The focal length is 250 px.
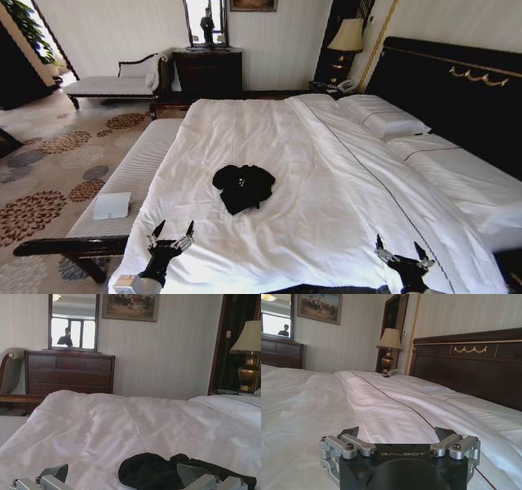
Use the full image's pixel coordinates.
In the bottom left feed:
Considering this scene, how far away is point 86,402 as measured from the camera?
1490 mm

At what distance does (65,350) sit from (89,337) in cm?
41.0

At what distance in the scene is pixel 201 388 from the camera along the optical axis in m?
4.050

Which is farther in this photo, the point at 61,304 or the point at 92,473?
the point at 61,304

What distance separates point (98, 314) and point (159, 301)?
90.1 cm

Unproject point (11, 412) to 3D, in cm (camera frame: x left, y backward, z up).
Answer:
(162.8, -327.6, -27.8)

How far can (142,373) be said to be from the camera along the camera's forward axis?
386.1 centimetres

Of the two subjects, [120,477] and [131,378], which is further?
[131,378]

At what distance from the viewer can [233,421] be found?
1.283 meters

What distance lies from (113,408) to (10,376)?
2225 mm

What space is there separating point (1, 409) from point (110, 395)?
229.7cm

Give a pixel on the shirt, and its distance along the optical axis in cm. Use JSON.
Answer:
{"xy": [147, 472], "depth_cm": 59.9}

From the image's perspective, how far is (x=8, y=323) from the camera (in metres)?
3.432

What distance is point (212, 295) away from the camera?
151.44 inches

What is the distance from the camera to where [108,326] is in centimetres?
367.0

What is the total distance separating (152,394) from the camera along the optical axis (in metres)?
3.941

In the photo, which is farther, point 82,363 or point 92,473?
point 82,363

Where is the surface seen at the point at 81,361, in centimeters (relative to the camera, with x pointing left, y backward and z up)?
(62.9, -320.8, 39.2)
